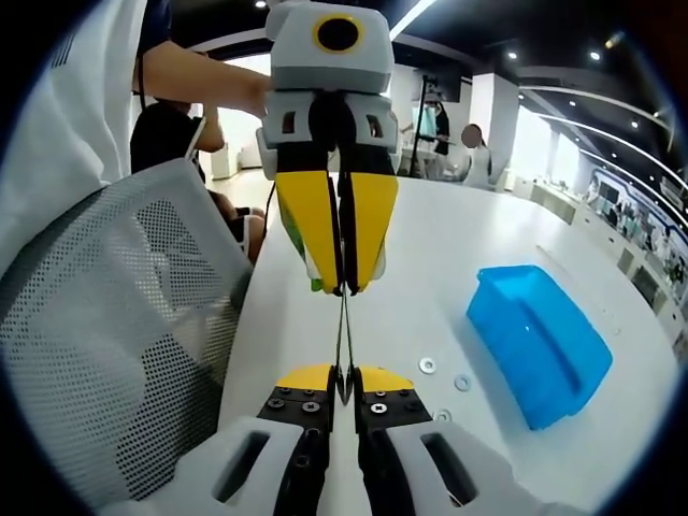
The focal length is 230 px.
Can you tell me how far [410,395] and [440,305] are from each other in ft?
0.546

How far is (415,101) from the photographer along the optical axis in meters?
1.566

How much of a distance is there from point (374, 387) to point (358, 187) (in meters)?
0.085

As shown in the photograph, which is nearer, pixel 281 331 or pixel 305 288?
pixel 281 331

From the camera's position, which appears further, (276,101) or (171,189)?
(171,189)

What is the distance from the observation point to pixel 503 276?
7.98 inches

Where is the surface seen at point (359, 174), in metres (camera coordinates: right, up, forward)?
(0.006, 0.038, 0.094)

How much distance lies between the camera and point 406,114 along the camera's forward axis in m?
3.297

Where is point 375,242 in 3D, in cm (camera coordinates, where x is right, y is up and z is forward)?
(1.1, 0.8, 8.6)

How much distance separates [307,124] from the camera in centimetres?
10.1

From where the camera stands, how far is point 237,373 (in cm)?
14.6

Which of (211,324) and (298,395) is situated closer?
(298,395)

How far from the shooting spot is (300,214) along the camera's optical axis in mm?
84

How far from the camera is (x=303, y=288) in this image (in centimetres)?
23.8

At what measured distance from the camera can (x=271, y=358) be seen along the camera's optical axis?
164 mm

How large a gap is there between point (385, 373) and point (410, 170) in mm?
2088

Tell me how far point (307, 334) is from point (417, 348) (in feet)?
0.316

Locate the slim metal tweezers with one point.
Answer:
(344, 329)
